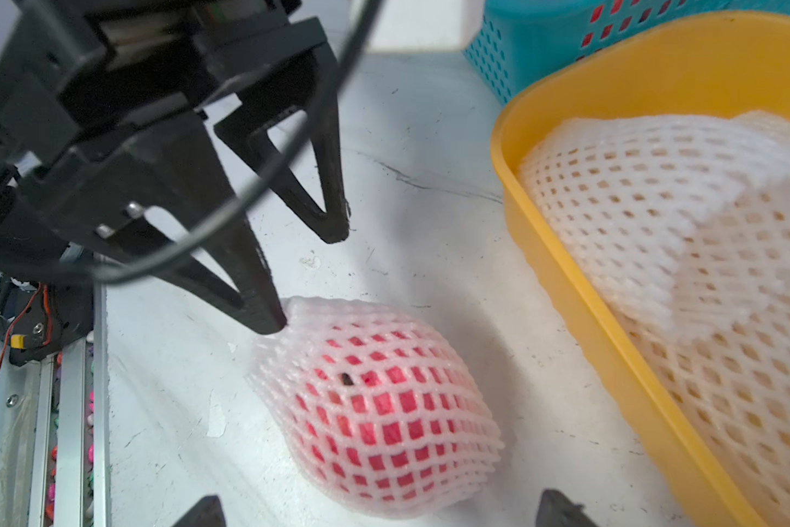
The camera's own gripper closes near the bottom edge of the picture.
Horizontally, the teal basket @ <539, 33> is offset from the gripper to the right.
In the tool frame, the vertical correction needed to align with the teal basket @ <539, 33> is 12.1cm up.
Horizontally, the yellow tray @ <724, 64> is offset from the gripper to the right.
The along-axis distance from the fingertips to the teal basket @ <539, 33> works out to 17.1cm.
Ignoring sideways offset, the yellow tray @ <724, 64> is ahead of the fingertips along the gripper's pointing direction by 17.7cm.
